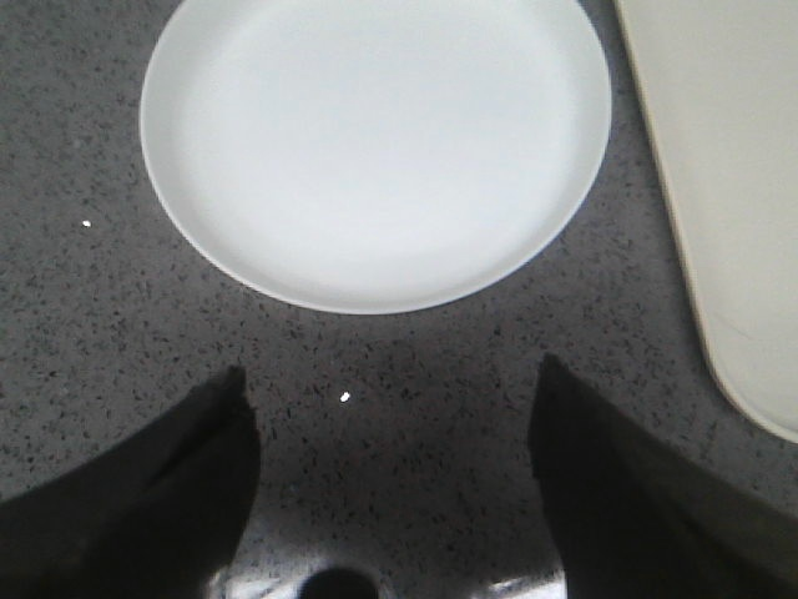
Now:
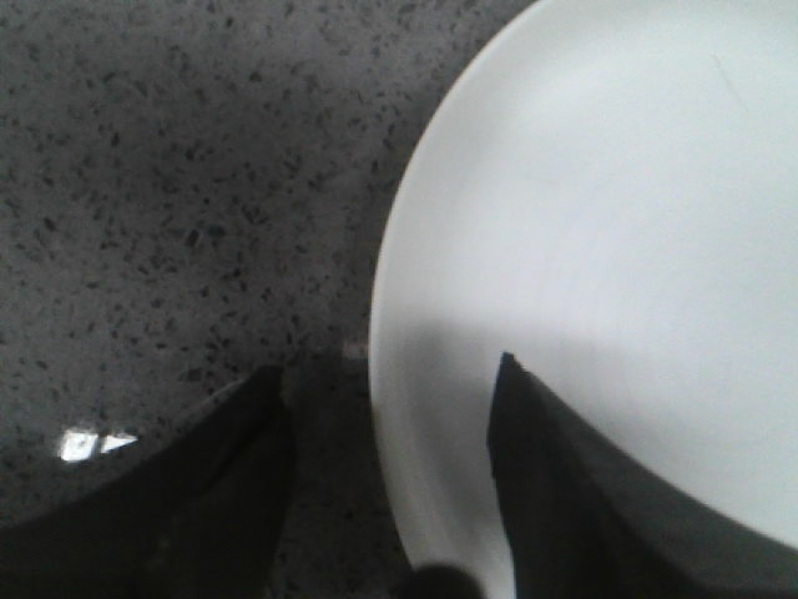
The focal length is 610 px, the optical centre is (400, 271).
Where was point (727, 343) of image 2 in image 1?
[378, 110]
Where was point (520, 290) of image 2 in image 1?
[243, 115]
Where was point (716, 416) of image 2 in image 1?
[378, 147]
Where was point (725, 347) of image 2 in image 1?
[376, 112]
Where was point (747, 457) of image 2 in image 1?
[403, 163]
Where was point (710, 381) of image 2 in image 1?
[369, 131]
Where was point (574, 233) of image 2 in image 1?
[268, 80]
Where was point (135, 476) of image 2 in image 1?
on the gripper
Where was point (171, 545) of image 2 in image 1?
on the gripper
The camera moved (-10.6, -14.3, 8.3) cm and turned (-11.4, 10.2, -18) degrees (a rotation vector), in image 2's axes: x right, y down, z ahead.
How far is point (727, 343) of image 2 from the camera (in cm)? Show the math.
Match in image 1: (378, 110)
Lens distortion: small
With the camera's turn undone = (378, 110) rotated by (11.4, -10.2, 18) degrees = (339, -48)
Parallax in y = -48 - 343 = -391 px
Pixels from centre = -48 - 271 = -319 px
Depth = (focal length * move down - pixels from centre * move ahead) / parallax = (610 * (-14.3) - (-319) * 8.3) / (-391) = (-8723 - (-2647.7)) / (-391) = -6075.3 / (-391) = 15.5 cm
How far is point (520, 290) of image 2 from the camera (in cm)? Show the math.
Match in image 1: (243, 115)
Lens distortion: small
With the camera's turn undone = (243, 115) rotated by (11.4, -10.2, 18) degrees = (189, -103)
Parallax in y = -103 - 290 = -393 px
Pixels from centre = -103 - 271 = -374 px
Depth = (focal length * move down - pixels from centre * move ahead) / parallax = (610 * (-14.3) - (-374) * 8.3) / (-393) = (-8723 - (-3104.2)) / (-393) = -5618.8 / (-393) = 14.3 cm
